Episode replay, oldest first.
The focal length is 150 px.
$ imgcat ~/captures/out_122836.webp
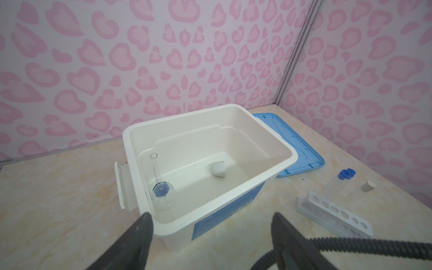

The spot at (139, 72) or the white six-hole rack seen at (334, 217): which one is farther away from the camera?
The spot at (139, 72)
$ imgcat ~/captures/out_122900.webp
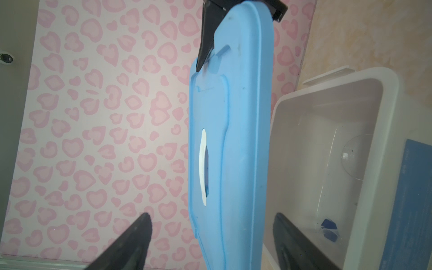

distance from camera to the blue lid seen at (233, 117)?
~121 mm
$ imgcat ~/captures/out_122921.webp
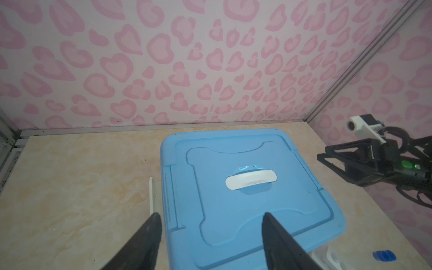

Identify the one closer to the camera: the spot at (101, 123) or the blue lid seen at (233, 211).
The blue lid seen at (233, 211)
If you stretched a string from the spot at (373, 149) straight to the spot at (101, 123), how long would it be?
~708 mm
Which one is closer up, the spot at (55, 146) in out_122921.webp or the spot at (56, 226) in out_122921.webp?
The spot at (56, 226) in out_122921.webp
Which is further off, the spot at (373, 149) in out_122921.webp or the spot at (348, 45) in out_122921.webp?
The spot at (348, 45) in out_122921.webp
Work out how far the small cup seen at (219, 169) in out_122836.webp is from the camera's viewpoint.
~479 mm
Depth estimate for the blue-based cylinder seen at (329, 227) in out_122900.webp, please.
~360 mm
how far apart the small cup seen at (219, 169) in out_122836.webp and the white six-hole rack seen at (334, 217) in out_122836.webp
~311 mm
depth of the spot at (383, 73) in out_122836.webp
~556 mm
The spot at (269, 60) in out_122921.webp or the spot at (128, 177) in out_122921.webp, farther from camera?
The spot at (269, 60) in out_122921.webp
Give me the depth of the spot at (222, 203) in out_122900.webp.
~154 mm
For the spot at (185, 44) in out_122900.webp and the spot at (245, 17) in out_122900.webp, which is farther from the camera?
The spot at (185, 44) in out_122900.webp
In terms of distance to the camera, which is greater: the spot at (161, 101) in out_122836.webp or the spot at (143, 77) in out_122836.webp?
The spot at (161, 101) in out_122836.webp
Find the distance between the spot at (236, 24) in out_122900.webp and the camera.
~107 mm
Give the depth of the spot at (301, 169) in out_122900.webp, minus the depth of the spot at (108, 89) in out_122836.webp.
-79 mm
